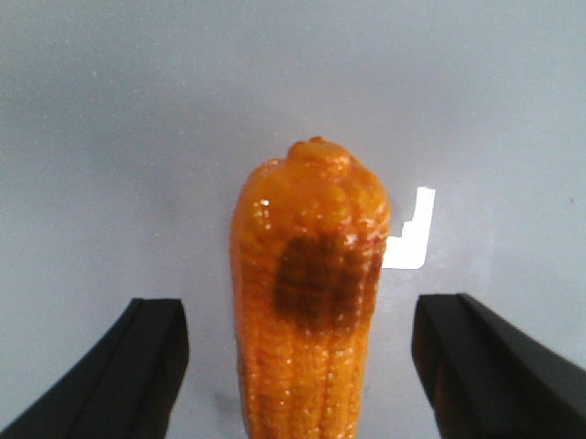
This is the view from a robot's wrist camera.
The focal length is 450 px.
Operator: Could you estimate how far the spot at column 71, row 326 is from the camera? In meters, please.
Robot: It's roughly 0.170 m from the lens.
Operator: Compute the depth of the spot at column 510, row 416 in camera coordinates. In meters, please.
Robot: About 0.075 m.
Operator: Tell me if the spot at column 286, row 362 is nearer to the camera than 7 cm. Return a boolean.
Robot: false
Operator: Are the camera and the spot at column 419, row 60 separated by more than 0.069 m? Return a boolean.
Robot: true
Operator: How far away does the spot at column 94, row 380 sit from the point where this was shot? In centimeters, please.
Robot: That's 8.2 cm.
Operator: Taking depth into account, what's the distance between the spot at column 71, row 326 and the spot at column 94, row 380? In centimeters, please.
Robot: 10.1 cm
